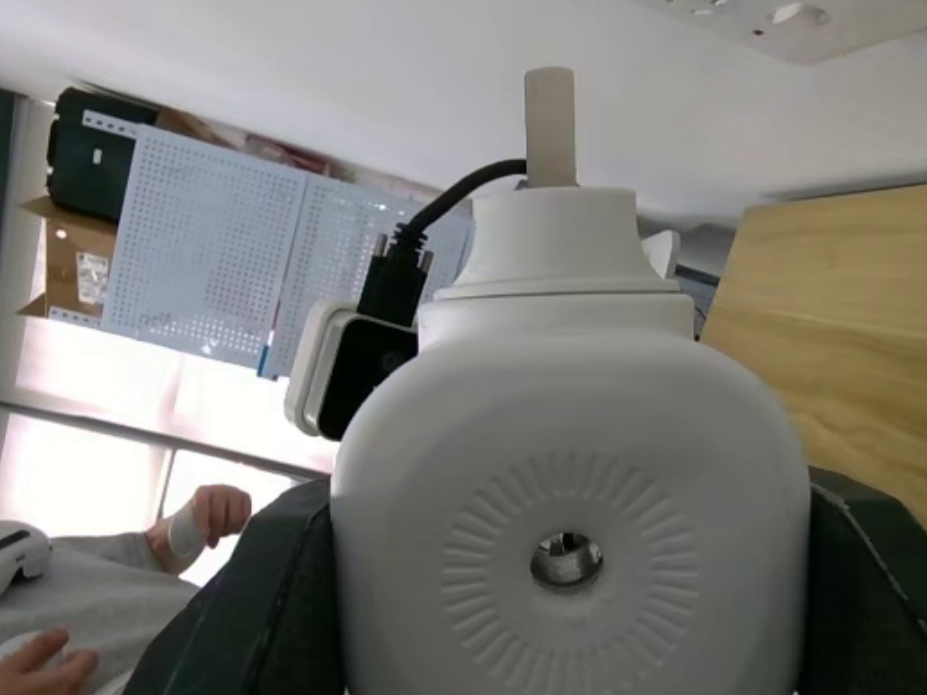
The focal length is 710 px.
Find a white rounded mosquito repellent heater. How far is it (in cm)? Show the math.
Pixel: (572, 503)
Opposite edges: (333, 492), (807, 492)
Size in pixels = 807 - 333 = 474 px
True size ≈ 5.5 cm
Distance from the camera = focal length × true size / size in pixels = 710 × 5.5 / 474 = 8.2 cm
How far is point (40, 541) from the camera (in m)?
0.834
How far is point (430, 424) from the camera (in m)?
0.079
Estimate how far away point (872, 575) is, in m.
0.069
